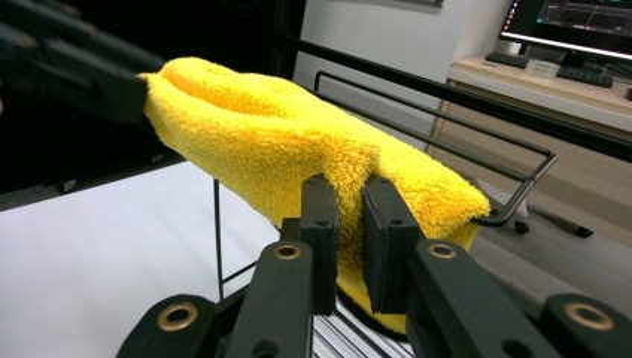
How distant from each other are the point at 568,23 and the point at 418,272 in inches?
67.13

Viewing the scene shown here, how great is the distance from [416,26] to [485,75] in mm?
332

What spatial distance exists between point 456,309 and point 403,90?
1484mm

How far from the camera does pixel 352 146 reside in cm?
10.5

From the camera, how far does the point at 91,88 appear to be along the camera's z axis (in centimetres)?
14.2

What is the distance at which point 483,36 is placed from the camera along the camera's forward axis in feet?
4.423

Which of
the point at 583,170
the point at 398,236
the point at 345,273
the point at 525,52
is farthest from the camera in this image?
the point at 525,52

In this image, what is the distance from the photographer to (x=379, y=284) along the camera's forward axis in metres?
0.079

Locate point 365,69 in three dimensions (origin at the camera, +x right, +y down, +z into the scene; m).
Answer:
(0.180, -0.388, 1.151)

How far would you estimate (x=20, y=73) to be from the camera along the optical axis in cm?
13.2

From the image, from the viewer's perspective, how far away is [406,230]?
74 mm

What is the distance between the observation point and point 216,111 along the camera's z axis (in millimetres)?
130

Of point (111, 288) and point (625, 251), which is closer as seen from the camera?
point (111, 288)

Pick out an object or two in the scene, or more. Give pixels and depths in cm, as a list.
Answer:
- towel (298, 142): 11.0 cm
- monitor (567, 23): 129.8 cm

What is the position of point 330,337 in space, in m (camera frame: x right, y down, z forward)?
(0.016, 0.176, 0.356)

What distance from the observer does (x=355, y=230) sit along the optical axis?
0.313 ft

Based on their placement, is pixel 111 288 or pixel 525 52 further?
pixel 525 52

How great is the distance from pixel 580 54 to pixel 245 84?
165.6cm
